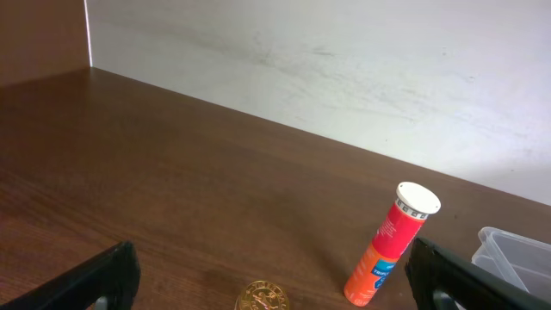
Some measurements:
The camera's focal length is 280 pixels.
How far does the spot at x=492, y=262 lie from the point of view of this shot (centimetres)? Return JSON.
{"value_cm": 24.4}
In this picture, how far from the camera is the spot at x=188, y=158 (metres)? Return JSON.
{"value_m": 0.438}
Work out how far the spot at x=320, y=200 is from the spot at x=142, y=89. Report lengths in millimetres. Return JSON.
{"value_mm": 468}
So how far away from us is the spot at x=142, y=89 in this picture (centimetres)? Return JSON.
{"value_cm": 62.1}
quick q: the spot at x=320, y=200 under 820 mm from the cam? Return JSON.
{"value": true}
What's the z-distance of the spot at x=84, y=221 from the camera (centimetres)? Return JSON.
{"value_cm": 29.2}
